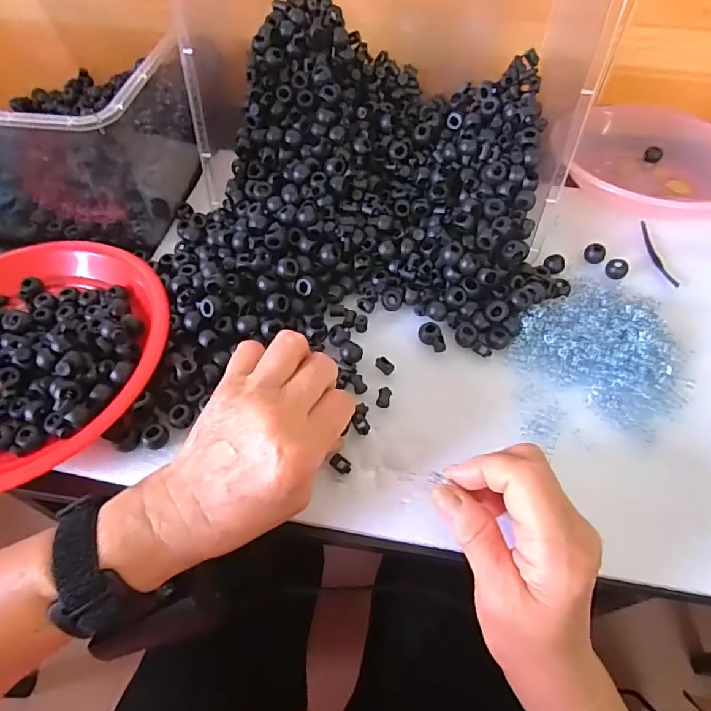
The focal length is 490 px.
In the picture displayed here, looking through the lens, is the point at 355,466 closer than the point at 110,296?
Yes

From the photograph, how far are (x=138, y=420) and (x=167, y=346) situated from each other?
5.9cm

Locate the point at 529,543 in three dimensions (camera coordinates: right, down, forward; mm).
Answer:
(84, 91, 237)

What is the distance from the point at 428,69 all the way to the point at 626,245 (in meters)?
0.246

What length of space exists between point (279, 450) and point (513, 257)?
0.255 m

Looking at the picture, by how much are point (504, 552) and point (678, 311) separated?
279 mm

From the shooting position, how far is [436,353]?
38.1cm

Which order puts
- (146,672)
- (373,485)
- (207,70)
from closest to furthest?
(373,485)
(146,672)
(207,70)

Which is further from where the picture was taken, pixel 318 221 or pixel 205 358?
pixel 318 221

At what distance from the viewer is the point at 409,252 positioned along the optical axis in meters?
0.412

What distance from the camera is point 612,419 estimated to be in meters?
0.342

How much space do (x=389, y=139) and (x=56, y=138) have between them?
0.353 m

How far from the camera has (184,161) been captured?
48.2cm

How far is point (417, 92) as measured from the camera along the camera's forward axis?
1.533 ft

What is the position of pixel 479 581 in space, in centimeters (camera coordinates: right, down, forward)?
(6.4, 11.6, 25.1)

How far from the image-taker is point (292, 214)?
40.7 cm

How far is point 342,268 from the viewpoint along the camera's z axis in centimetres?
40.7

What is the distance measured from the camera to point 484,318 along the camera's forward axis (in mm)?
383

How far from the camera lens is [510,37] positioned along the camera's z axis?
0.436 metres

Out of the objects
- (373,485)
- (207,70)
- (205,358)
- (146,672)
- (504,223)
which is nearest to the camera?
(373,485)

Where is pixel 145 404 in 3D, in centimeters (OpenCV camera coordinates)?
(-14.5, 3.4, 33.9)

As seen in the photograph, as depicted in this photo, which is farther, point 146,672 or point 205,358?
point 146,672

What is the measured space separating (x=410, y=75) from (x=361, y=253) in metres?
0.191
